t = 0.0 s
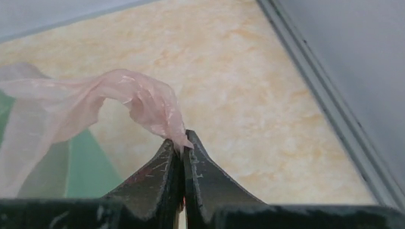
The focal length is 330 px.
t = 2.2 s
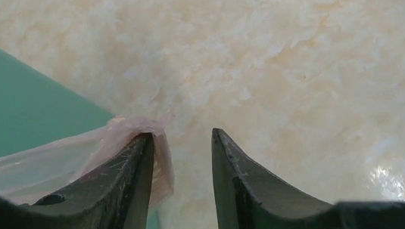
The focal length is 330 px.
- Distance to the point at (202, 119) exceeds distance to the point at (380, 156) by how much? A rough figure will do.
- 7 cm.
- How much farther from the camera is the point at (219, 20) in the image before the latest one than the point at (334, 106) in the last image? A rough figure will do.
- 37 cm.
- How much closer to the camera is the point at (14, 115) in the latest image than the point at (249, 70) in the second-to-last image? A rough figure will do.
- 40 cm.
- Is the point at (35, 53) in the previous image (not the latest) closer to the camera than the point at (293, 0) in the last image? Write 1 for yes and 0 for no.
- 0
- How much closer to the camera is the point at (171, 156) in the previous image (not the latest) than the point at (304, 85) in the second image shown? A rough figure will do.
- 21 cm.
